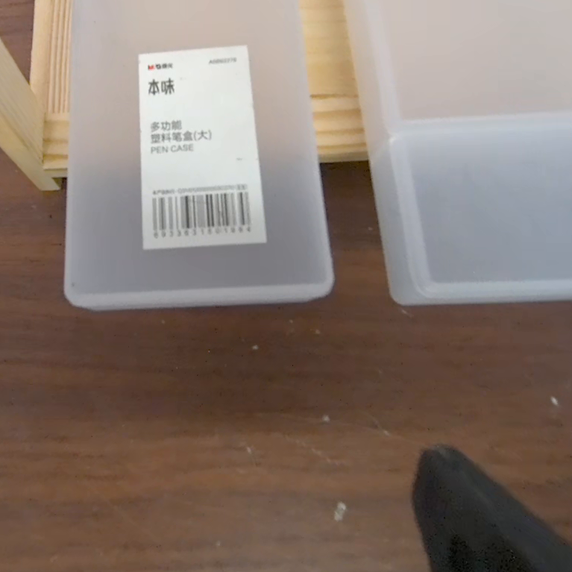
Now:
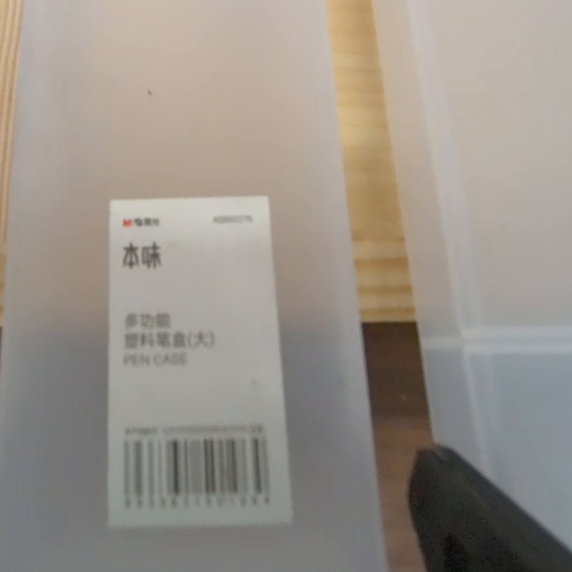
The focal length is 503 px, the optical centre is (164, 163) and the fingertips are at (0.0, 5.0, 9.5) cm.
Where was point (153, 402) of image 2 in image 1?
[171, 174]
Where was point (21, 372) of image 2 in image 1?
[81, 166]
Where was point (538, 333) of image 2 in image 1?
[441, 123]
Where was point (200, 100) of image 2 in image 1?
out of view
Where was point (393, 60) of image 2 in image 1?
out of view
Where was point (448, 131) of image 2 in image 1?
[378, 0]
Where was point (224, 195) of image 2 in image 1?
[217, 46]
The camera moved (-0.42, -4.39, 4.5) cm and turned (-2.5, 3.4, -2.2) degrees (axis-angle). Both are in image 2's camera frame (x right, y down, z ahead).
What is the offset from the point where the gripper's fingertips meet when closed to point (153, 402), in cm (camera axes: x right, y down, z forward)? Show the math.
Same point in image 1: (171, 174)
Lens distortion: small
Corrected for the turn = (171, 174) rotated by (2.5, -3.4, 2.2) degrees = (141, 152)
Shift in y = 152 - 402 = -250 px
Pixels from centre = 152 - 163 = -11 px
Depth = (focal length * move down - pixels from centre * move ahead) / shift = (503 * (-4.39) - (-11) * 4.5) / (-250) = (-2208.17 - (-49.5)) / (-250) = -2158.67 / (-250) = 8.6 cm
Right of the camera ~ -0.2 cm
Down from the camera ~ 3.8 cm
Offset = (right, down, depth) - fingertips = (-0.2, 3.8, 8.6) - (0.0, 5.0, 9.5) = (-0.2, -1.2, -0.9) cm
Would closing now pinch that exact spot? maybe
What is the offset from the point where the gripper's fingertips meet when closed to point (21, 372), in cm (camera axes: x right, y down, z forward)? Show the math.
Same point in image 1: (81, 166)
Lens distortion: small
Corrected for the turn = (81, 166) rotated by (2.5, -3.4, 2.2) degrees = (50, 140)
Shift in y = 140 - 372 = -232 px
Pixels from centre = 140 - 163 = -23 px
Depth = (focal length * move down - pixels from centre * move ahead) / shift = (503 * (-4.39) - (-23) * 4.5) / (-232) = (-2208.17 - (-103.5)) / (-232) = -2104.67 / (-232) = 9.1 cm
Right of the camera ~ -2.6 cm
Down from the camera ~ 3.5 cm
Offset = (right, down, depth) - fingertips = (-2.6, 3.5, 9.1) - (0.0, 5.0, 9.5) = (-2.6, -1.5, -0.4) cm
Would closing now pinch that exact spot? maybe
